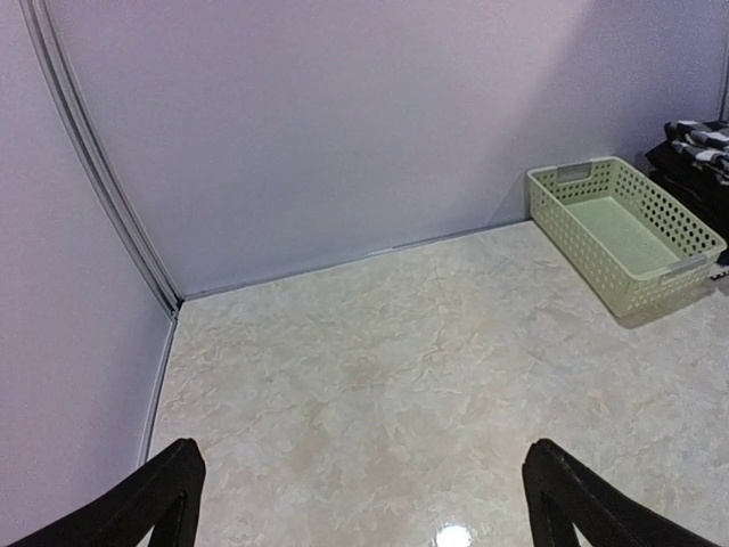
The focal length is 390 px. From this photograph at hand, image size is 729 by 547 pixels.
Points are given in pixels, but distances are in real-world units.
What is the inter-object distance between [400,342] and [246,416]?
21.4 cm

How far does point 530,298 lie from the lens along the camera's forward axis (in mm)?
497

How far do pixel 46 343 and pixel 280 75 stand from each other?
1.444ft

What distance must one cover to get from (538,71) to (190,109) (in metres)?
0.51

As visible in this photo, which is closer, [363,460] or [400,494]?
[400,494]

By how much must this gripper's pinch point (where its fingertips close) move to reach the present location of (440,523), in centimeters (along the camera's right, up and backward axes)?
(7.3, -18.6, -21.0)

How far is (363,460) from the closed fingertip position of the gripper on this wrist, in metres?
0.31

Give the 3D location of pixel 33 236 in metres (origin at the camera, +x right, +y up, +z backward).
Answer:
(-0.384, 0.036, -0.341)

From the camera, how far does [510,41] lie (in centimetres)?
46.5

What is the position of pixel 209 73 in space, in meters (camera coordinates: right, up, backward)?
(-0.203, 0.257, -0.446)

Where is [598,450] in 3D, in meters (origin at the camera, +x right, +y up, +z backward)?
(0.243, -0.188, -0.316)

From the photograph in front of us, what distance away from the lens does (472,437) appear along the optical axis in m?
0.37

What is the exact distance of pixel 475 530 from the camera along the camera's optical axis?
290mm

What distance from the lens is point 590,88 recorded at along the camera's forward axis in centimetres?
51.6

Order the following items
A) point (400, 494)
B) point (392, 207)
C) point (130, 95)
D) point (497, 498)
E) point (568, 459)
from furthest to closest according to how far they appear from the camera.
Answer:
point (392, 207), point (130, 95), point (400, 494), point (497, 498), point (568, 459)

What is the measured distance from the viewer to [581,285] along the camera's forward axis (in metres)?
0.49

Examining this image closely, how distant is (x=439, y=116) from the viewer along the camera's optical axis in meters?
0.53

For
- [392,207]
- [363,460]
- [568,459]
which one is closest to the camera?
[568,459]

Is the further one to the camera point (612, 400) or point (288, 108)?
point (288, 108)

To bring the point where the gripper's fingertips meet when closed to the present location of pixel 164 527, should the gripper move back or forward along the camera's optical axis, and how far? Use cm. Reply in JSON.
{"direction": "back", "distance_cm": 1.8}

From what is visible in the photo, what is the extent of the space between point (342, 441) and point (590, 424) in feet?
0.89

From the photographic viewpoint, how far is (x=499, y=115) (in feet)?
1.75

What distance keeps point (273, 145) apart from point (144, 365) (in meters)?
0.39

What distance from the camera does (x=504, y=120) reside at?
54.1 cm

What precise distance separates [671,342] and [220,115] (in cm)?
67.4

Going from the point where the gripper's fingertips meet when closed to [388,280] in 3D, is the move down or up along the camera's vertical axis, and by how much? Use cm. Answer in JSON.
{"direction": "up", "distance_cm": 3.2}
